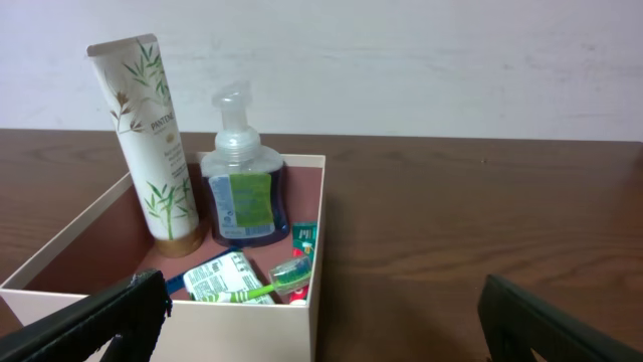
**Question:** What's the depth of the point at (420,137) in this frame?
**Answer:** 23.8 inches

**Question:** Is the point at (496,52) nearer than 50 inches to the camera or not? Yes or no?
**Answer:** Yes

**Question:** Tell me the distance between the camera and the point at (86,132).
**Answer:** 24.8 inches

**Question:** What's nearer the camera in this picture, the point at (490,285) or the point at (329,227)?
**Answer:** The point at (490,285)

